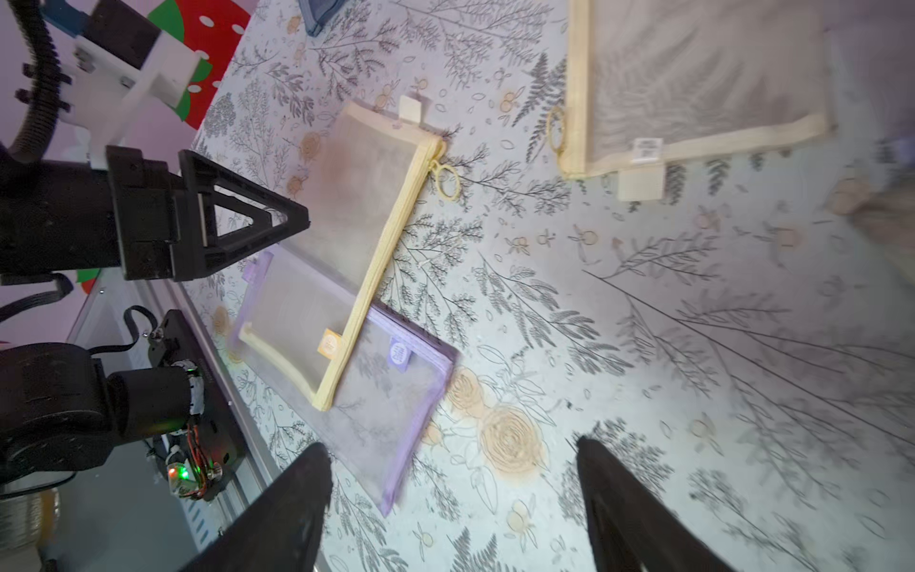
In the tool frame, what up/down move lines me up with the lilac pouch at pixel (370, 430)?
Down by 12.1 cm.
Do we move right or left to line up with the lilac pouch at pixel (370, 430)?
Left.
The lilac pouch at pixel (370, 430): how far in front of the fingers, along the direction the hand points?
11.2 cm.
